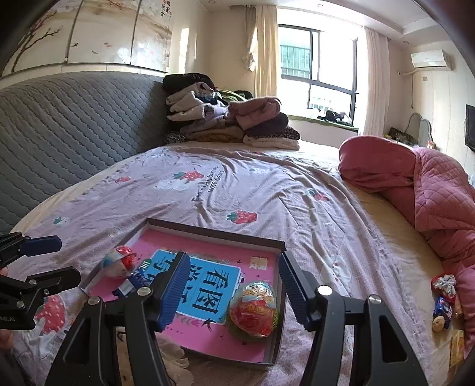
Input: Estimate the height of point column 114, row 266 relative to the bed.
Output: Its height is 1.6in.
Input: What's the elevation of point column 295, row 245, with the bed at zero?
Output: Its height is 0.0in.
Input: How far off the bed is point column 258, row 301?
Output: Its height is 2.6in.
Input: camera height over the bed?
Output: The camera is at 9.8in.
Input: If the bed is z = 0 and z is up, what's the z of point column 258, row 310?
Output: Its height is 2.5in.
